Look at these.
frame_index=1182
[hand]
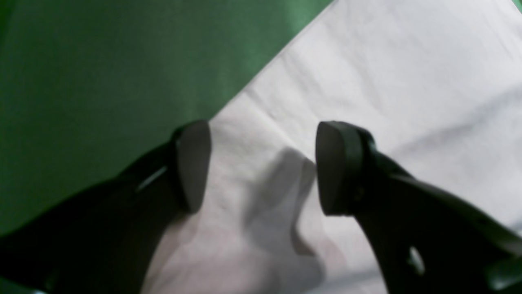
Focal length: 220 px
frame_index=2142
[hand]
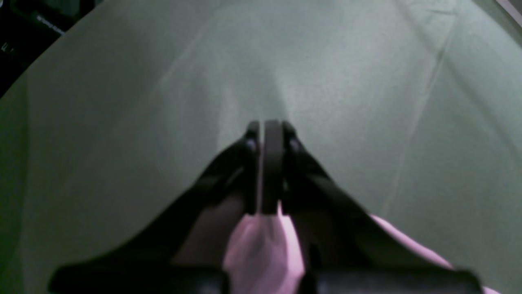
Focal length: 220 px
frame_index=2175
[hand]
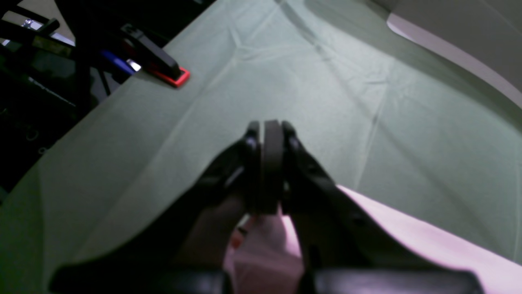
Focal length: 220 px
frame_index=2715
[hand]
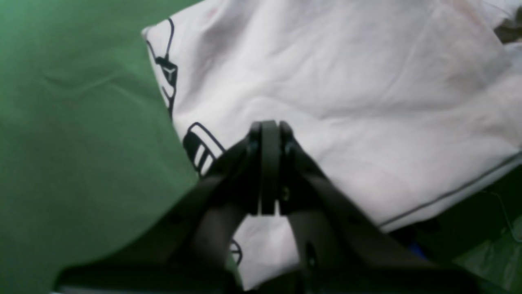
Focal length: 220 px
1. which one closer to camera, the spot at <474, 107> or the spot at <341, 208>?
spot at <341, 208>
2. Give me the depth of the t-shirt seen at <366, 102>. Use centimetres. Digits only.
14.9
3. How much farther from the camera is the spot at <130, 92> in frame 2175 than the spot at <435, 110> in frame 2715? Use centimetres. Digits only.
15.3
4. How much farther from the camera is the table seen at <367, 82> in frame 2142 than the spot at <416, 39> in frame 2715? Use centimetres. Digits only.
9.2
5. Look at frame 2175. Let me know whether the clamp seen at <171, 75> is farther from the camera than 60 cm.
nope
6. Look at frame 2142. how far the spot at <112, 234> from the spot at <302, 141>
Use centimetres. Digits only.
17.0
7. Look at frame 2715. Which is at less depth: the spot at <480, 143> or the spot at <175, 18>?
spot at <480, 143>
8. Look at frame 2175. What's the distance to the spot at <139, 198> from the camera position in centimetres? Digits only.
23.8
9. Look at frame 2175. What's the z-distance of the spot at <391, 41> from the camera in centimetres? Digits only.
43.4
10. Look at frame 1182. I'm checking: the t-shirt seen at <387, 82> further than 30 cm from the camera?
nope
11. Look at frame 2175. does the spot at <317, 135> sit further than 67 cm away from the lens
nope
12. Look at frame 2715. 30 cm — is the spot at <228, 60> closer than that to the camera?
yep
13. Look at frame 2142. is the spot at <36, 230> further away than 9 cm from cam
yep
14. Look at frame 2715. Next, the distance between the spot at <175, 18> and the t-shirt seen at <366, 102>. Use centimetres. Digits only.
15.4
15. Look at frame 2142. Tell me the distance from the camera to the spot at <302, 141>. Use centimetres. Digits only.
20.7
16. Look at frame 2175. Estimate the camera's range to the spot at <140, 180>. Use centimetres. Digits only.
24.6
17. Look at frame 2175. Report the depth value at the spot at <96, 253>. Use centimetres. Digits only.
21.1
